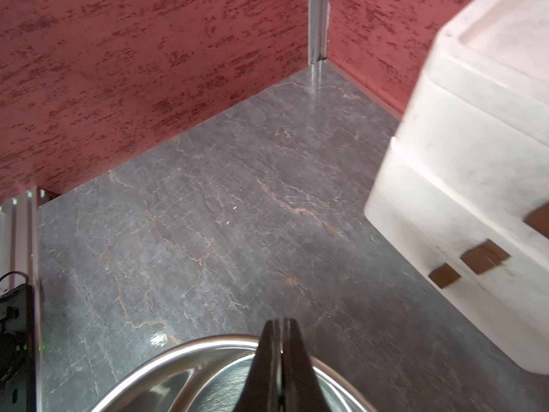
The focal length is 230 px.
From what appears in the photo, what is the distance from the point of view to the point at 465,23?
6.56 inches

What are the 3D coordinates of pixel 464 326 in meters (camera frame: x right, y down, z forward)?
(0.244, 0.145, 0.295)

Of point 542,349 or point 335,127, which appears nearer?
point 542,349

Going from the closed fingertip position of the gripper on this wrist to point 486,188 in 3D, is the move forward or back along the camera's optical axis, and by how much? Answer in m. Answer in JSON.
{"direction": "forward", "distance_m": 0.091}

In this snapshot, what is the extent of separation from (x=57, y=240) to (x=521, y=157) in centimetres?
63.8

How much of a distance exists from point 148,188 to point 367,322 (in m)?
0.441

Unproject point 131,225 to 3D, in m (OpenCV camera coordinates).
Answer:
(-0.260, 0.032, 0.426)

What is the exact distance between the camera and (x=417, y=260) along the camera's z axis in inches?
12.47

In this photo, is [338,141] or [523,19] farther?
[338,141]

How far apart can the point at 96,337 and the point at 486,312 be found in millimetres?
513

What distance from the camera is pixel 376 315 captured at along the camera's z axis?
1.026 feet

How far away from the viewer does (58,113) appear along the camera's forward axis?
1.412 feet

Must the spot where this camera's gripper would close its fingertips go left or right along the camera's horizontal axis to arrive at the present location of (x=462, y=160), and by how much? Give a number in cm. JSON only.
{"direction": "right", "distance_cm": 15.7}

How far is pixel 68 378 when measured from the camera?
32.4 centimetres

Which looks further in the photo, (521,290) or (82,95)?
(82,95)

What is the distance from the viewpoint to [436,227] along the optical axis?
25.3cm

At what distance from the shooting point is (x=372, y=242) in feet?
1.175

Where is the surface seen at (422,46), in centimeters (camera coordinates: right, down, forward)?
(25.6, -25.7, 38.9)

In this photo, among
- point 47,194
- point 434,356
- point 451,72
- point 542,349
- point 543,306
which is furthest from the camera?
point 47,194

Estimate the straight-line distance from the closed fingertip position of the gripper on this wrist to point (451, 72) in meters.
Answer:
0.201

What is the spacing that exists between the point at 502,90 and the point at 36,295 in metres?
0.622

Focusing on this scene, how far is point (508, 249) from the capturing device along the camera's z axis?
196 mm

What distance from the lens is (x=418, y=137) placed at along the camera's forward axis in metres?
0.216

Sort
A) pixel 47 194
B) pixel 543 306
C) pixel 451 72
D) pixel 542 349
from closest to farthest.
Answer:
pixel 451 72 < pixel 543 306 < pixel 542 349 < pixel 47 194

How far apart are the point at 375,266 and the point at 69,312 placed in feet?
1.556

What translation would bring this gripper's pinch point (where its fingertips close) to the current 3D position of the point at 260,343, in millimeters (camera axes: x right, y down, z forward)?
(-7, -5, -16)

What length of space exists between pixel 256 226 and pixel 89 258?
0.965 feet
